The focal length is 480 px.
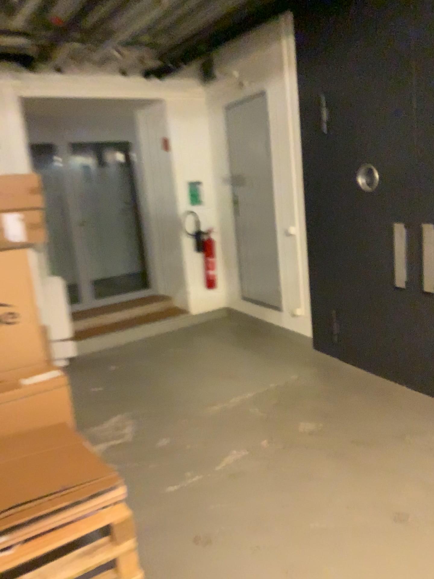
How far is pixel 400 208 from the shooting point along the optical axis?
3.39m

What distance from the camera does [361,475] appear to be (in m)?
2.60

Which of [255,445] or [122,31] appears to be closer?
[255,445]

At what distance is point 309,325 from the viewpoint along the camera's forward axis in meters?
4.66

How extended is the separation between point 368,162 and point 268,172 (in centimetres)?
139

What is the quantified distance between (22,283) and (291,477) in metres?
1.77

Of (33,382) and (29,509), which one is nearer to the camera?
(29,509)

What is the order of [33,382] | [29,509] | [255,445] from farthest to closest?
[255,445], [33,382], [29,509]

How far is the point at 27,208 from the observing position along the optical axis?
10.4ft

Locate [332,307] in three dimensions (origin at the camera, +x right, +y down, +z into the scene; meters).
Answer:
(1.04, 0.22, 4.30)

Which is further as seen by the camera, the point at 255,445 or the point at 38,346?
the point at 255,445

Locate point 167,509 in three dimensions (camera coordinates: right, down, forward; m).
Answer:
(-0.25, 1.14, 2.45)

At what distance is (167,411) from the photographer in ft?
11.7

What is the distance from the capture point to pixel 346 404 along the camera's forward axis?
3.43 m

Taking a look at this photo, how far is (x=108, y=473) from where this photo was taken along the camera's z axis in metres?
1.67

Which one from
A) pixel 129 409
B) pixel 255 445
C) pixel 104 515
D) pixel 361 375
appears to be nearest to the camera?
pixel 104 515

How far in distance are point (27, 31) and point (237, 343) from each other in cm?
337

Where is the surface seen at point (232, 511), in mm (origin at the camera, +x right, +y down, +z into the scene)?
(83, 1126, 2389)

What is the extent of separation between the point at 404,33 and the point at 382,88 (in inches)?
13.9

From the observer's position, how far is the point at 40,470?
1.65m

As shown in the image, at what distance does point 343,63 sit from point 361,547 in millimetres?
3242

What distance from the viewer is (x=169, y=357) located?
4734 mm

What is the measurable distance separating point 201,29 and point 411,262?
2.54 meters
